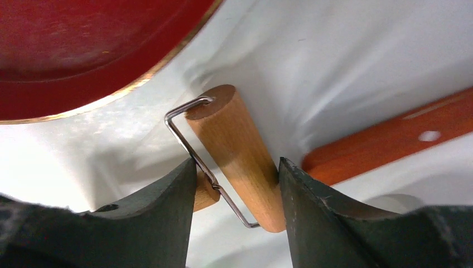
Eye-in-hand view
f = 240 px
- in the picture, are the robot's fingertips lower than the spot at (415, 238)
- no
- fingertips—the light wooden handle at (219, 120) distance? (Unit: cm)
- about 4.2 centimeters
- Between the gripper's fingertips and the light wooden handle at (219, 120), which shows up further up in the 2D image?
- the light wooden handle at (219, 120)
